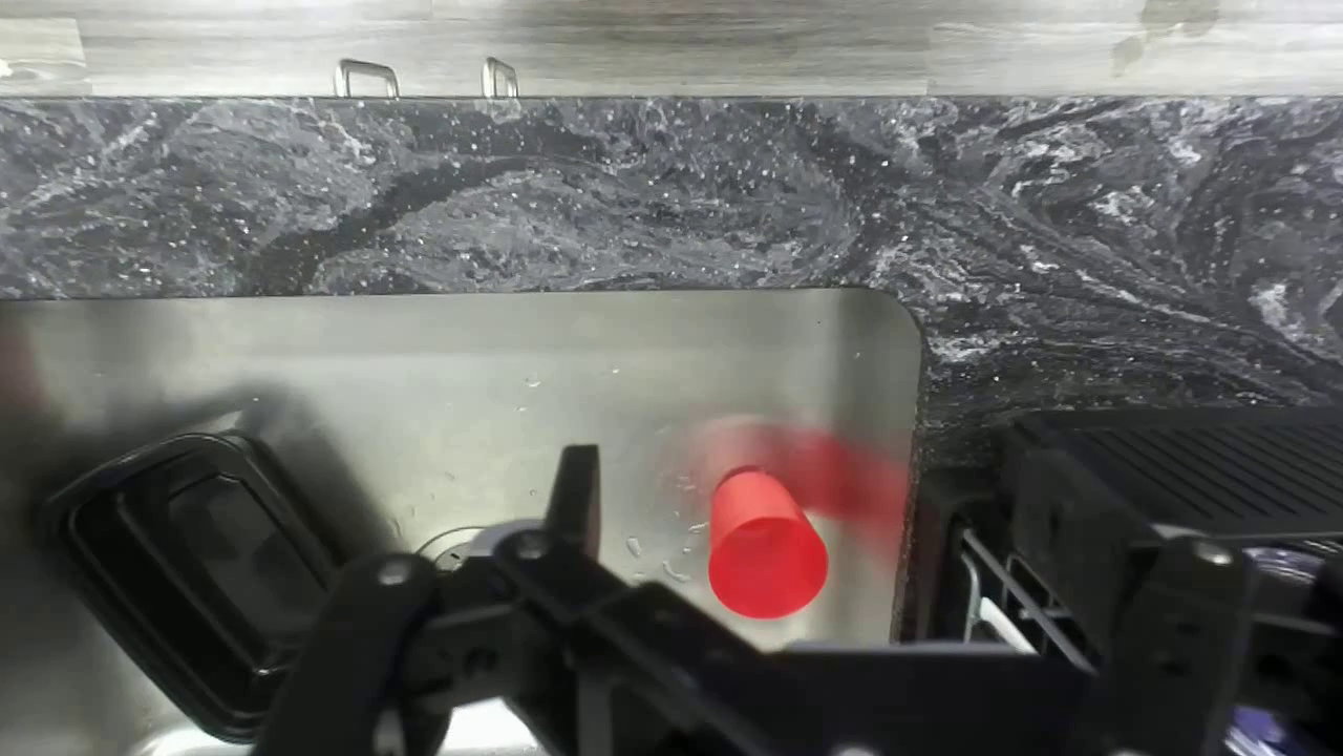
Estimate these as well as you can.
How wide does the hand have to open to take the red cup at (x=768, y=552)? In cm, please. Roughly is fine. about 7 centimeters
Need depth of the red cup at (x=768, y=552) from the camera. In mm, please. about 484 millimeters
